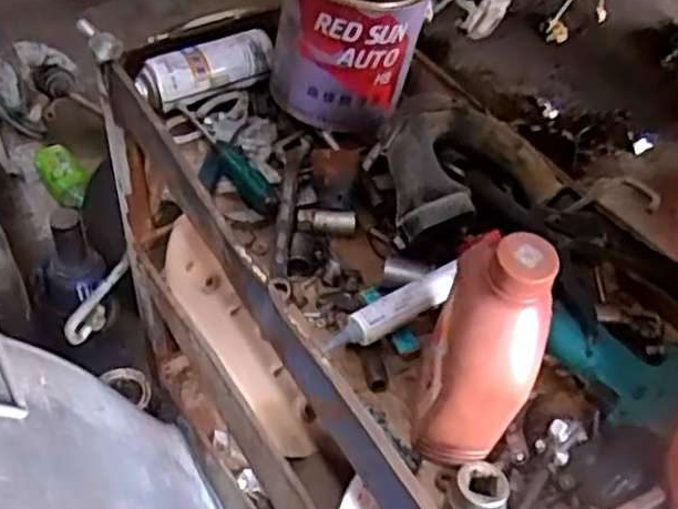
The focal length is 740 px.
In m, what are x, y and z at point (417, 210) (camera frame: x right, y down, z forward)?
(0.074, -0.042, 0.728)

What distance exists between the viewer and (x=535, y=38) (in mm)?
2400

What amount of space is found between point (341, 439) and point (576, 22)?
6.931 feet

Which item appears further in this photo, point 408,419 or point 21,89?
point 21,89

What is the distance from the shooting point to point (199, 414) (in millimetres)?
1345

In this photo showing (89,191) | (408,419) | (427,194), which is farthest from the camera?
(89,191)

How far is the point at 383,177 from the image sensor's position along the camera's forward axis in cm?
86.5

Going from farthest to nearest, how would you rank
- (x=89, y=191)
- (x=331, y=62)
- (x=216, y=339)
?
1. (x=89, y=191)
2. (x=216, y=339)
3. (x=331, y=62)

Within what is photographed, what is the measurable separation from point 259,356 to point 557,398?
47.5 centimetres

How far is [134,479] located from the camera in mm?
1005

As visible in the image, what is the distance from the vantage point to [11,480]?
73.9 centimetres

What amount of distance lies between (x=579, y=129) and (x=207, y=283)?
140.4 cm

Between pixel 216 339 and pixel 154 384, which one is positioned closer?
pixel 216 339

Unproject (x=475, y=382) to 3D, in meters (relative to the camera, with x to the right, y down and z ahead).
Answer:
(0.091, 0.087, 0.507)

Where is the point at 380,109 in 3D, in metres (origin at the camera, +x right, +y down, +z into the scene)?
(0.047, -0.169, 0.889)

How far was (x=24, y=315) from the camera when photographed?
1.372 m

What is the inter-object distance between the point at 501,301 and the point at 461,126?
0.358 m

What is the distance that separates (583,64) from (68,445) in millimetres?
1952

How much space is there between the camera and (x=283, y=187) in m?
0.829

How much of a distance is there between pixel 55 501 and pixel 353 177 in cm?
48.2

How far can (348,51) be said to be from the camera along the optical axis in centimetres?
81.1

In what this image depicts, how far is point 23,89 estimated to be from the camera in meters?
1.896

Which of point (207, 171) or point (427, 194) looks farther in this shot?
point (207, 171)
